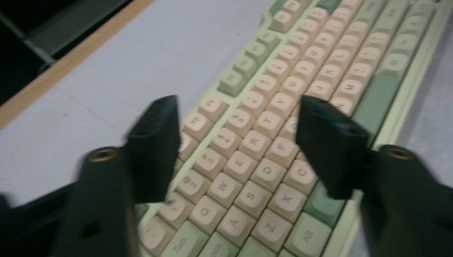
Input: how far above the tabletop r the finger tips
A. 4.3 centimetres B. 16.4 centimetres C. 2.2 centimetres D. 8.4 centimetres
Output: D
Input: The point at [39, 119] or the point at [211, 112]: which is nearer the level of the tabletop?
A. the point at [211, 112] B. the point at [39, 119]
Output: B
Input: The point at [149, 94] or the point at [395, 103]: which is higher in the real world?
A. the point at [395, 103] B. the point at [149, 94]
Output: A
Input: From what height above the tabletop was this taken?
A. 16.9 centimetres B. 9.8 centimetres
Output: A
